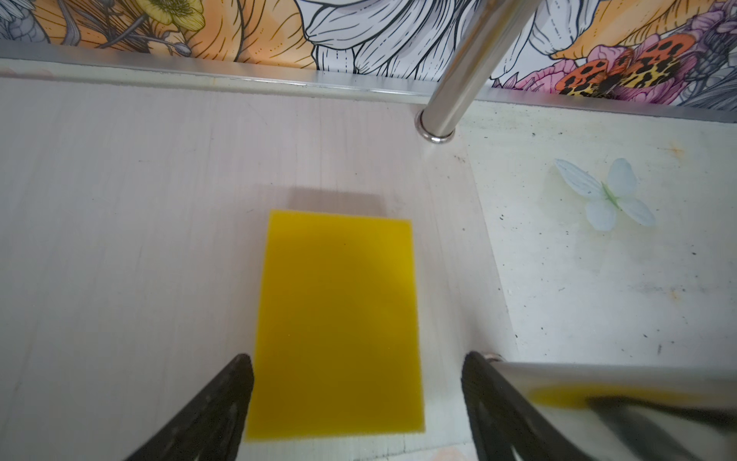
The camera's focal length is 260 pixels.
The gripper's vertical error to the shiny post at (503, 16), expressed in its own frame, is 114 millimetres up.
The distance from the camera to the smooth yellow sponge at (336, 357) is 107 millimetres.
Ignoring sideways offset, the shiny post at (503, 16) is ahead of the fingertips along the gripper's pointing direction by 86 millimetres.
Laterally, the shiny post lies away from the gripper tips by 69 millimetres to the right.
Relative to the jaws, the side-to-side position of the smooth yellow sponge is 9 millimetres to the left.
